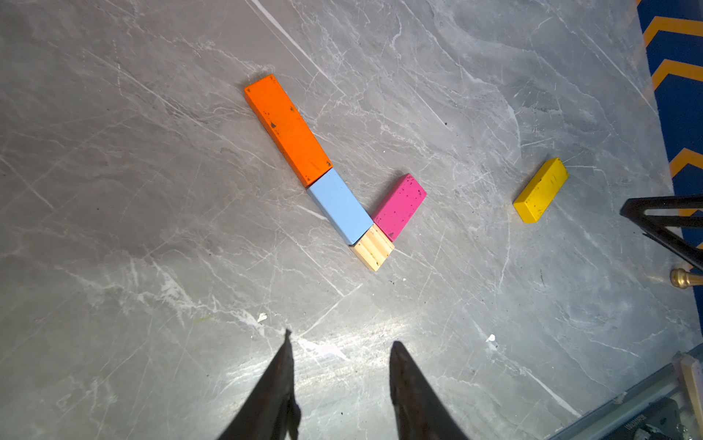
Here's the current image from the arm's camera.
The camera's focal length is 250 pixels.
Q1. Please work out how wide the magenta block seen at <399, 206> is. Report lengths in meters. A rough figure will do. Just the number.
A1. 0.03

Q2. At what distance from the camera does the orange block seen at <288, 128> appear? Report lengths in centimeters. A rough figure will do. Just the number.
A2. 21

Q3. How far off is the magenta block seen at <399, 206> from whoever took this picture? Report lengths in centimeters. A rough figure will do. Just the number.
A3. 23

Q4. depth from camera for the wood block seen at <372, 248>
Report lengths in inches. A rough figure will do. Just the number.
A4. 9

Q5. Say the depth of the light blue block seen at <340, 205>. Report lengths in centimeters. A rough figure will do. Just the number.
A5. 22

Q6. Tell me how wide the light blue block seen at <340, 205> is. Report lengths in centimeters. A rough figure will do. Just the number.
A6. 3

